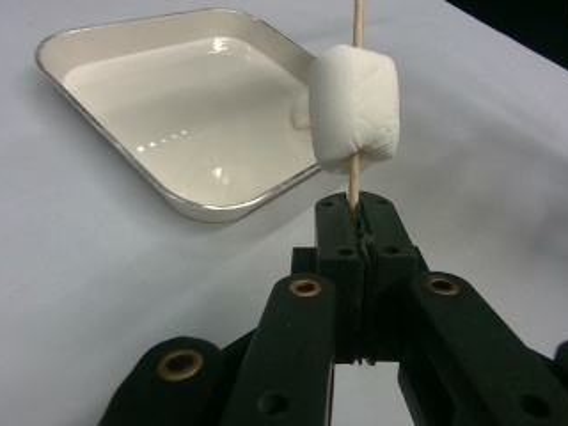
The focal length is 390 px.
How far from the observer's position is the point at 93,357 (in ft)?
0.45

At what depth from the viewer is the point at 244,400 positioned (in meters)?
0.05

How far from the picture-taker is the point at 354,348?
3.10 inches

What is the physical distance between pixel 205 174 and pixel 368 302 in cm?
13.8

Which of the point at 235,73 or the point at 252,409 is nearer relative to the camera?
the point at 252,409

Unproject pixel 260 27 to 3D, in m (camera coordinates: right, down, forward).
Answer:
(-0.017, -0.135, 0.281)

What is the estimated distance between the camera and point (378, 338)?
0.08 m

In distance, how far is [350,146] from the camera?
98mm

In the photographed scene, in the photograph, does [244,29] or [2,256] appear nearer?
[2,256]

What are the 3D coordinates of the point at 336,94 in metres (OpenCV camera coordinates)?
(0.013, -0.030, 0.097)

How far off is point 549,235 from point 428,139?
100mm

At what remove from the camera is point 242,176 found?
8.01 inches

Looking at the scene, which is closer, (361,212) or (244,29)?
(361,212)

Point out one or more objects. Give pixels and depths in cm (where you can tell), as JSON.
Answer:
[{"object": "skewer", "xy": [359, 23]}, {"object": "white tray", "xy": [128, 98], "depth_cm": 22.2}]

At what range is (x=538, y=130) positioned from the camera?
1.027ft

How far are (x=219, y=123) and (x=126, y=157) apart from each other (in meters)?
0.07

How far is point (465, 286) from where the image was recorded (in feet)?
0.23

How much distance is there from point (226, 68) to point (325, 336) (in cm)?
23.9
